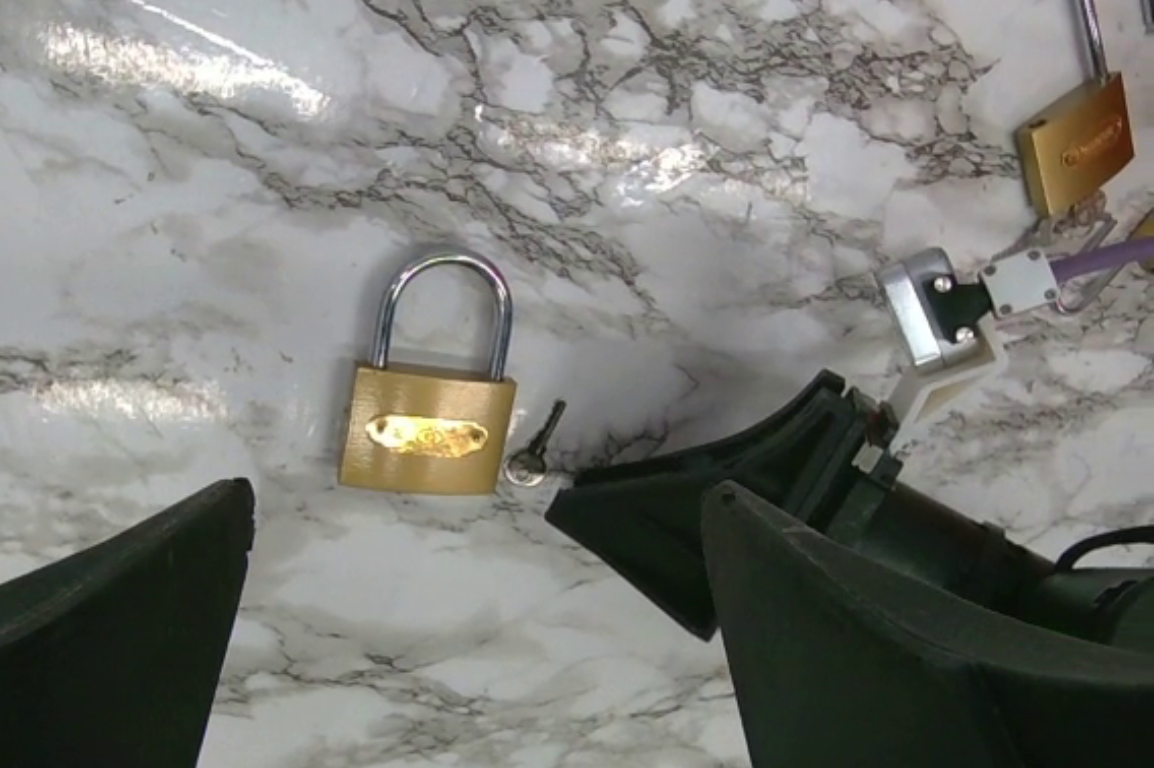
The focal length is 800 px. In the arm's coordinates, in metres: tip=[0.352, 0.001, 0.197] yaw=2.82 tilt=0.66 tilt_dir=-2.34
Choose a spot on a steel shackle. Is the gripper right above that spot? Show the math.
Steel shackle: pixel (452, 254)
Going straight down, the gripper lands at: (351, 316)
Error right in the picture ≈ 0.039 m
Error up in the picture ≈ 0.023 m
Picture right, in the arm's axes = (cos(yaw), sin(yaw)) = (cos(2.82), sin(2.82)) = (-0.949, 0.316)
Picture up, in the arm's axes = (-sin(yaw), cos(yaw)) = (-0.316, -0.949)
Move = error right × picture right + error up × picture up = 0.039 × (-0.949, 0.316) + 0.023 × (-0.316, -0.949) = (-0.044, -0.010) m
Goal = tip + move = (0.352, 0.001) + (-0.044, -0.010) = (0.308, -0.009) m
Length of the move = √((-0.044)² + (-0.010)²) = 0.045 m
Lined up (within 0.02 m)? 0.045 ≥ 0.02, so no
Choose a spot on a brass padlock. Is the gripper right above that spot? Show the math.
Brass padlock: pixel (429, 427)
Going straight down, the gripper lands at: (351, 316)
Error right in the picture ≈ 0.026 m
Error up in the picture ≈ -0.044 m
Picture right, in the arm's axes = (cos(yaw), sin(yaw)) = (cos(2.82), sin(2.82)) = (-0.949, 0.316)
Picture up, in the arm's axes = (-sin(yaw), cos(yaw)) = (-0.316, -0.949)
Move = error right × picture right + error up × picture up = 0.026 × (-0.949, 0.316) + (-0.044) × (-0.316, -0.949) = (-0.011, 0.050) m
Goal = tip + move = (0.352, 0.001) + (-0.011, 0.050) = (0.341, 0.051) m
Length of the move = √((-0.011)² + 0.050²) = 0.051 m
Lined up (within 0.02 m)? 0.051 ≥ 0.02, so no
